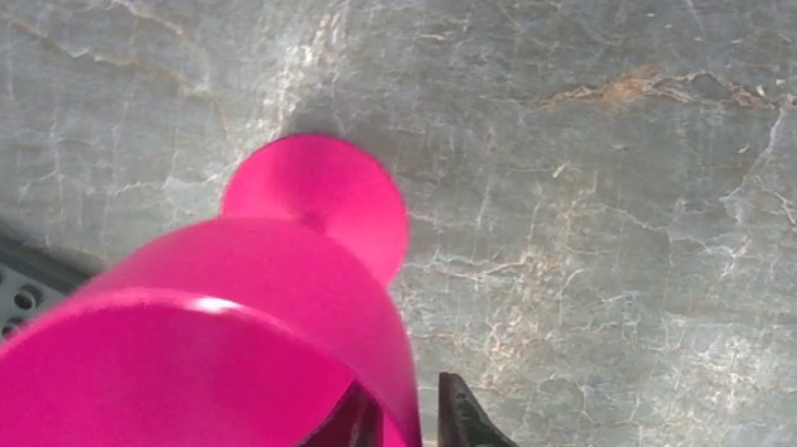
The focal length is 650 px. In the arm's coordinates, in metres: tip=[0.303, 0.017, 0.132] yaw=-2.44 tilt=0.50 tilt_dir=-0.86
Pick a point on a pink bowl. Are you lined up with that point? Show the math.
Pink bowl: at (152, 393)
Spot straight below the gripper: (415, 237)
Offset right in the image ≈ -0.064 m
Offset up in the image ≈ -0.006 m
Image right, in the arm's axes = (cos(yaw), sin(yaw)) = (cos(-2.44), sin(-2.44)) = (-0.764, -0.645)
Image up, in the arm's axes = (-sin(yaw), cos(yaw)) = (0.645, -0.764)
Move = offset right × image right + offset up × image up = -0.064 × (-0.764, -0.645) + (-0.006) × (0.645, -0.764) = (0.045, 0.046) m
Target = tip + move = (0.303, 0.017) + (0.045, 0.046) = (0.348, 0.063) m
Length of the move = √(0.045² + 0.046²) = 0.064 m
Lined up (within 0.02 m)? 0.064 ≥ 0.02, so no
